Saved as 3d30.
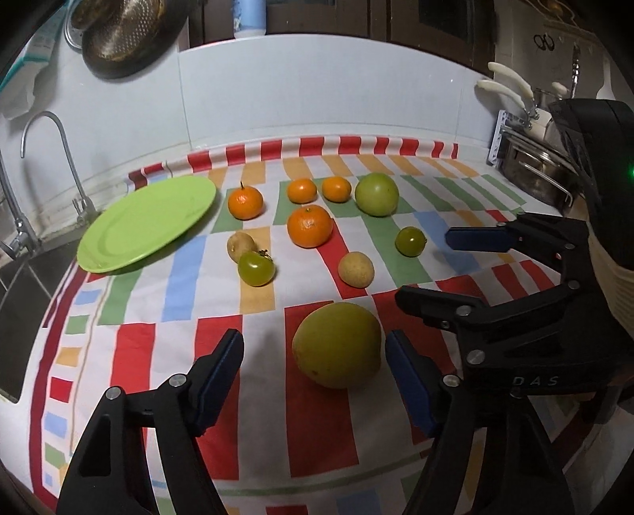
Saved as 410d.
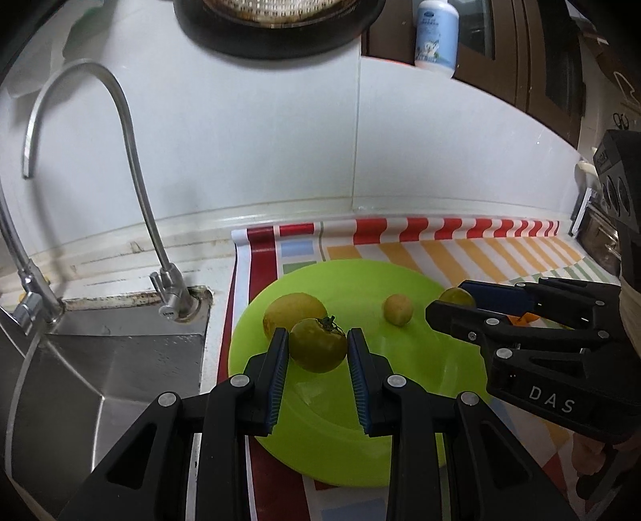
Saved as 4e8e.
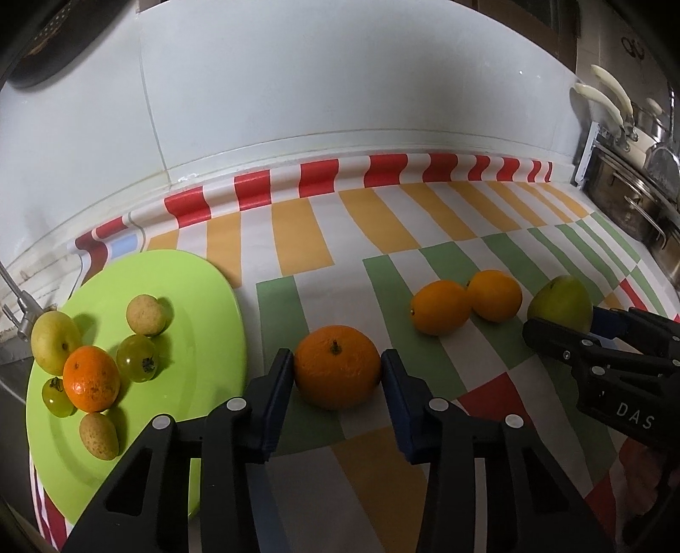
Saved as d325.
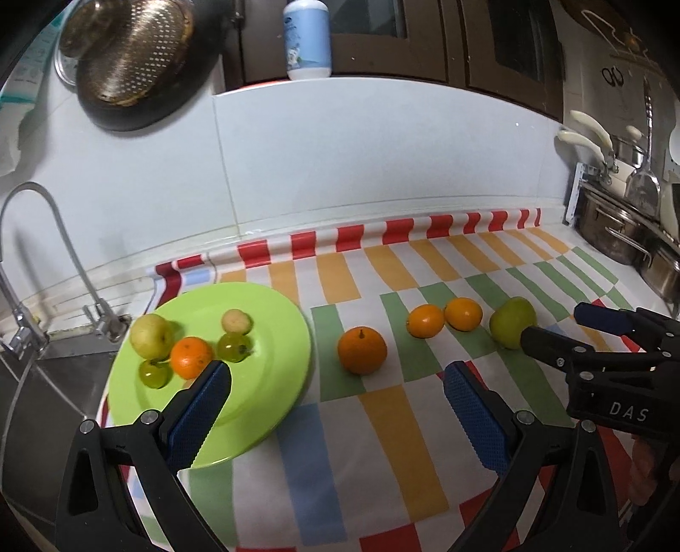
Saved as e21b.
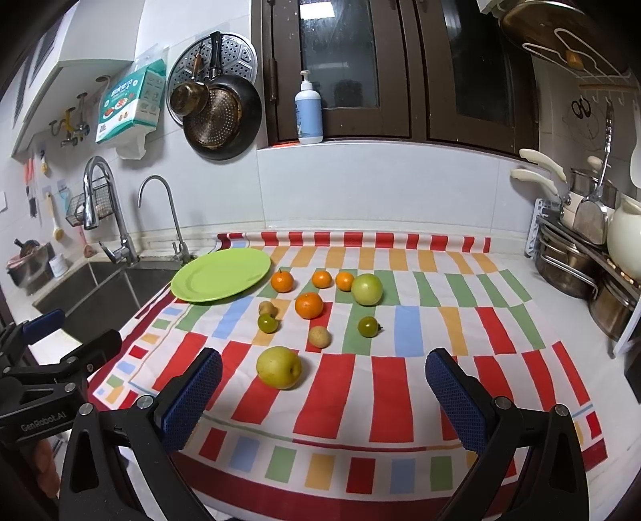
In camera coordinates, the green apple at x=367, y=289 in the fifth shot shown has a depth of 37 cm.
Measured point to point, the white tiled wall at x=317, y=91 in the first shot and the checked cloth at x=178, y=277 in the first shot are 39 cm apart.
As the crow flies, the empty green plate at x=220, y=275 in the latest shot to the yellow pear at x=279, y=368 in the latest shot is 32 cm.
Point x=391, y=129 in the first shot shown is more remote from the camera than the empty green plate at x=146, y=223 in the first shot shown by 16 cm.
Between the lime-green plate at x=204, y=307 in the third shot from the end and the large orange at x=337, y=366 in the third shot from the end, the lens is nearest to the large orange.
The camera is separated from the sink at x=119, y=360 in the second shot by 19 cm.
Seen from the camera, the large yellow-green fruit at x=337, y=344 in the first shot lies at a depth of 11 cm.
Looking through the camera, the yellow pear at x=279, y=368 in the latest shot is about 24 cm away.
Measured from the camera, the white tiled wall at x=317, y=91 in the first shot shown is 36 cm away.
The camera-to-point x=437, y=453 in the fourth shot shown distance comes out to 15 cm.
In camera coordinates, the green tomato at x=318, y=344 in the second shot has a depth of 11 cm.
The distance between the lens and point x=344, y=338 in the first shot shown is 11 cm.
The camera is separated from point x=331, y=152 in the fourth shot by 31 cm.
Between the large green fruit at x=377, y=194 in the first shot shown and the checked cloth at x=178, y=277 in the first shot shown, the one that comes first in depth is the checked cloth.
